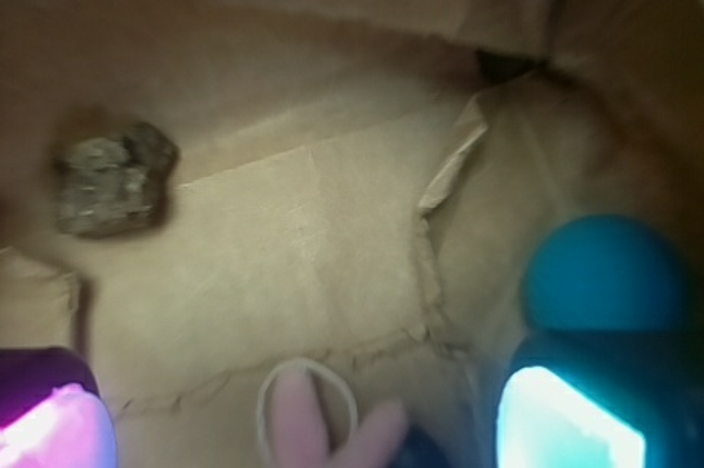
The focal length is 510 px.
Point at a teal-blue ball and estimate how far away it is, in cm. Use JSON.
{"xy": [606, 273], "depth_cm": 12.2}
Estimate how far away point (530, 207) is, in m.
0.147
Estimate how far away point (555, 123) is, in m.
0.146
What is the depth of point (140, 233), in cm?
15.6
